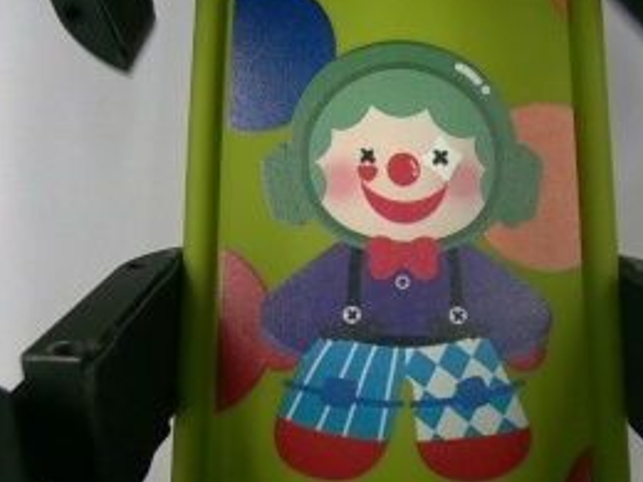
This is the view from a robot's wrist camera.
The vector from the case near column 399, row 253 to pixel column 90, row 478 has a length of 0.049 meters.
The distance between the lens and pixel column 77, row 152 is 0.192 meters.
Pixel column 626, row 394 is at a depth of 0.077 meters.
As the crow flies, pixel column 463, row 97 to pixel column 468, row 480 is 0.057 meters.
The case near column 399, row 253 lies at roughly 0.080 meters from the camera.
